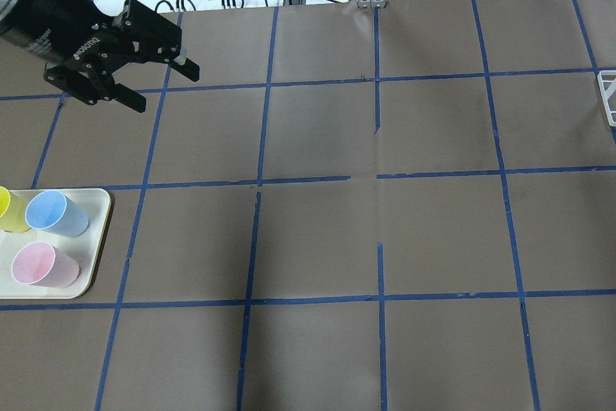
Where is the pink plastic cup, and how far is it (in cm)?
(37, 263), 80.5 cm
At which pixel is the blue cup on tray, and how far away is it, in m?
(53, 211), 0.849 m
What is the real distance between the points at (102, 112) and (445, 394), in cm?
92.5
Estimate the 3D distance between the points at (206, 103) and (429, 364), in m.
0.72
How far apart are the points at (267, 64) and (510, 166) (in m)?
0.59
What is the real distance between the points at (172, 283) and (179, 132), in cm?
32.8
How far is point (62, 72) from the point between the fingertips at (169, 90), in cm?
10.6
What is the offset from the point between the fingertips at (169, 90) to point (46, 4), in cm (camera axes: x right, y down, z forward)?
-4.2, -4.5, -14.4
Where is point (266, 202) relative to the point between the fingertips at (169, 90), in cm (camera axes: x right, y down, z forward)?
3.5, 14.9, 34.7
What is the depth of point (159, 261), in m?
0.83
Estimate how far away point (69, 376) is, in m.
0.76
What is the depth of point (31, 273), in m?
0.79
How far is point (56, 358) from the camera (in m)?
0.77
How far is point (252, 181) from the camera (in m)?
0.90
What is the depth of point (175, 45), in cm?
45.3
